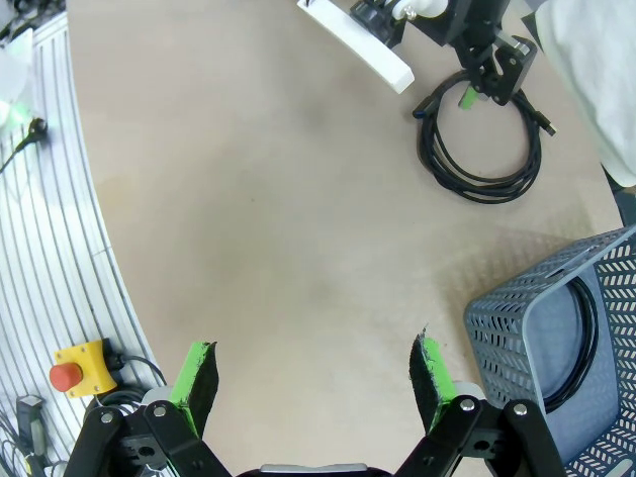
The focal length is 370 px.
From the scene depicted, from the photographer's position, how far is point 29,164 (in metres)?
0.484

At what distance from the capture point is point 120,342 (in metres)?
0.468

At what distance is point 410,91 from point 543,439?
1.236 feet

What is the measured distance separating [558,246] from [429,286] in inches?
7.07

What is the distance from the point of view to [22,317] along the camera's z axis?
1.500 feet

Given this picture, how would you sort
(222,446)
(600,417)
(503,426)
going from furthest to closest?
(600,417), (222,446), (503,426)

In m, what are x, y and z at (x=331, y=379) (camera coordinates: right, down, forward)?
(0.013, 0.139, 0.342)

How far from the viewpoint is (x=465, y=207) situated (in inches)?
14.45

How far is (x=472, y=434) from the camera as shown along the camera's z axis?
0.274ft

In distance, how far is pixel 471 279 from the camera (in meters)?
0.360

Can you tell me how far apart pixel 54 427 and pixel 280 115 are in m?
0.604

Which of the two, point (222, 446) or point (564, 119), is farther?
point (564, 119)

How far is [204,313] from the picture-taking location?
341 millimetres

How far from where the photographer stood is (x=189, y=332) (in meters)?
0.338

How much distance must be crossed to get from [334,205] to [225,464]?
29.6cm

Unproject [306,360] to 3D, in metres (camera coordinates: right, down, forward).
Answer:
(-0.011, 0.118, 0.342)

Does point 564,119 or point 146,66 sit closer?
point 146,66

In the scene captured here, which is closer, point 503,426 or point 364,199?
point 503,426

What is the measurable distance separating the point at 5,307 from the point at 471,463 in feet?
2.438

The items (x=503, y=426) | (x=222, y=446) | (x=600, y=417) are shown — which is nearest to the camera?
(x=503, y=426)

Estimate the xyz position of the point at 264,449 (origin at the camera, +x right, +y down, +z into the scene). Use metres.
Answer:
(-0.055, 0.216, 0.330)

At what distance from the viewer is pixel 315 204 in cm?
35.8

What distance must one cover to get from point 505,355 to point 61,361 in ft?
1.769
